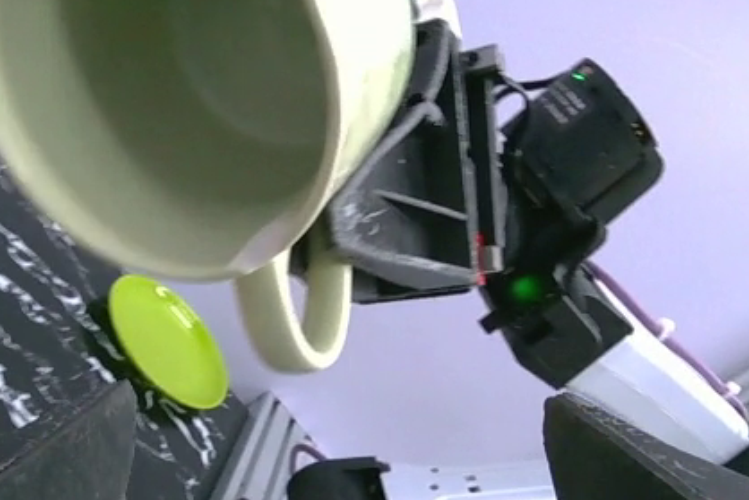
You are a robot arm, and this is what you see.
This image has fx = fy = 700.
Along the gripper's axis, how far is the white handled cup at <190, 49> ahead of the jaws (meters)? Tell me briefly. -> Something like 0.111 metres.
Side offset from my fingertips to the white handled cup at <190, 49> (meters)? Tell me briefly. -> About 0.046 metres to the left, I think.
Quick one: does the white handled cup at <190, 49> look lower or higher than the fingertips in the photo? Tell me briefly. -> In the photo, the white handled cup at <190, 49> appears higher than the fingertips.
